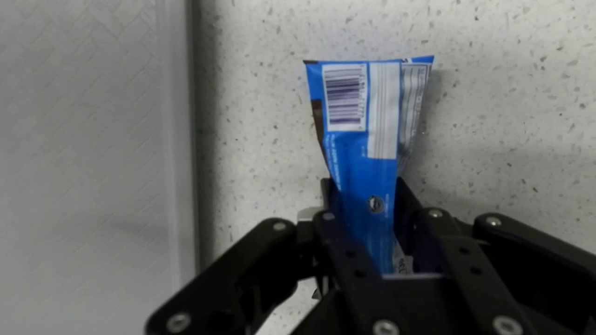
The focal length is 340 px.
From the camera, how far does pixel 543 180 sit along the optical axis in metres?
0.177

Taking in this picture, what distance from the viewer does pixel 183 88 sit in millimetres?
153

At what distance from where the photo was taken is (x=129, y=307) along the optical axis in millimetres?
206

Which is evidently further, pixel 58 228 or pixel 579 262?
pixel 58 228

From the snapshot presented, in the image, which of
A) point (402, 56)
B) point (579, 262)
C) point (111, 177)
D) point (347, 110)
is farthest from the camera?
point (111, 177)

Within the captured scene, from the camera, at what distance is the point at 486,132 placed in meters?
0.170

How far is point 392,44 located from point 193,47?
0.095 meters

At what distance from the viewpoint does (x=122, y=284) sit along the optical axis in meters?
0.201

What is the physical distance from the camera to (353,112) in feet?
0.462

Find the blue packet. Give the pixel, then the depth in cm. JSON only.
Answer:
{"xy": [356, 153], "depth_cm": 14.4}

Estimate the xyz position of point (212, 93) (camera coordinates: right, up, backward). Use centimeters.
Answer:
(-4.4, 3.5, -17.0)

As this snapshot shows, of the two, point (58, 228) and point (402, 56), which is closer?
point (402, 56)

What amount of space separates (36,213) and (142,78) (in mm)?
101

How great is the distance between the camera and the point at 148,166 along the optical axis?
7.07 inches

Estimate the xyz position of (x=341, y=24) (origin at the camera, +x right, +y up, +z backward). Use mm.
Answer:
(19, 65, -158)

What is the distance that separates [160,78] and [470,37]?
14.9 cm

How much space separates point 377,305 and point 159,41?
14.8 cm

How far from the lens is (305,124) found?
0.173 m
